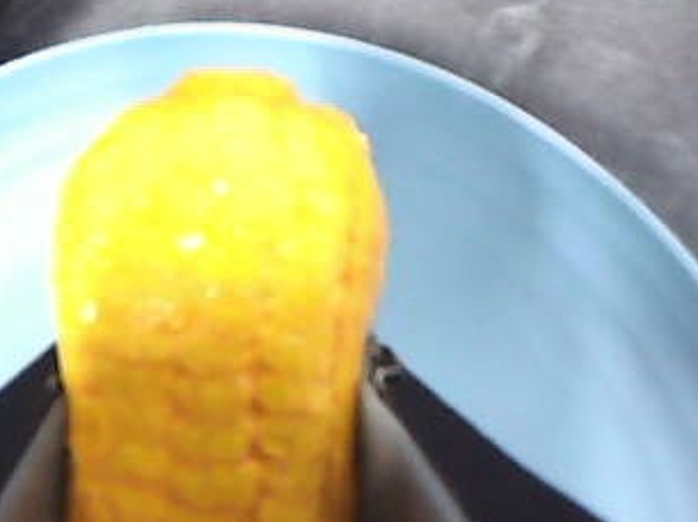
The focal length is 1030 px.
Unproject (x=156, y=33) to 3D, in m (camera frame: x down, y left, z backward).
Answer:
(-0.042, 0.035, -0.184)

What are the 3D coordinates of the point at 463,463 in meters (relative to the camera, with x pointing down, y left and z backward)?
(0.019, -0.011, -0.102)

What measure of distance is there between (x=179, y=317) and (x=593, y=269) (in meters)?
0.098

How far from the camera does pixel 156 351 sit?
10.4 cm

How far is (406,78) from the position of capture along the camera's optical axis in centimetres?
18.1

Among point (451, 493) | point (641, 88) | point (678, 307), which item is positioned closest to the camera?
point (451, 493)

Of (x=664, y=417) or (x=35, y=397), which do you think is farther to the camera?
(x=664, y=417)

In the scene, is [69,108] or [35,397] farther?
[69,108]

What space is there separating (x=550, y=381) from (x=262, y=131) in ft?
0.308

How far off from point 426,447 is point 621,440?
3.46 inches

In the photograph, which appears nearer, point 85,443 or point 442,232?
point 85,443

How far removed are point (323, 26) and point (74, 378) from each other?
0.394ft

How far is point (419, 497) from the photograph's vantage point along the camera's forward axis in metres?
0.102

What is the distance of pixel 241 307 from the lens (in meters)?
0.104

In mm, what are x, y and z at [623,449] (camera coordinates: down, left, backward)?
(31, -45, -183)

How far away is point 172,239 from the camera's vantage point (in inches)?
4.10

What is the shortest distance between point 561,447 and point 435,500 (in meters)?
0.092

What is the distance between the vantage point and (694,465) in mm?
178

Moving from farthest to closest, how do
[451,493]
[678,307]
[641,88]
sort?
[641,88], [678,307], [451,493]

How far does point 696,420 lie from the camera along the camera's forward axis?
0.581ft

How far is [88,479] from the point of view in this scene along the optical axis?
10.8cm

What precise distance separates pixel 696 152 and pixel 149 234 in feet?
0.414

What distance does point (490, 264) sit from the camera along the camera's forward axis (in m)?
0.190
